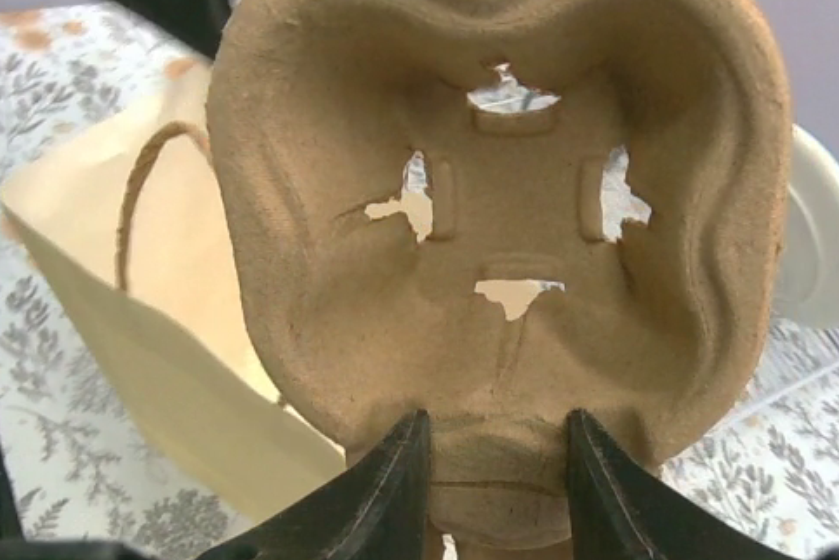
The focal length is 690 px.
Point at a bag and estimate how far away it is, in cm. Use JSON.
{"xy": [171, 246], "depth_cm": 28.0}
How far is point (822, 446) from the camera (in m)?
0.631
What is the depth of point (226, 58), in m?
0.120
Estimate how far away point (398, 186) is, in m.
0.159
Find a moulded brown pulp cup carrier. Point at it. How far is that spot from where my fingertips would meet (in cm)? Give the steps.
Where the fingertips would meet: pixel (499, 428), depth ≈ 14.9 cm
Moulded brown pulp cup carrier: pixel (356, 49), depth ≈ 12.9 cm
Ahead = object depth - fingertip depth = 12.9 - 14.9 = -2.0 cm
Right of the fingertips ≈ -2.7 cm
Down from the fingertips ≈ -7.4 cm
Total distance = √(ahead² + right² + down²) = √((-2.0)² + (-2.7)² + (-7.4)²) = 8.1 cm
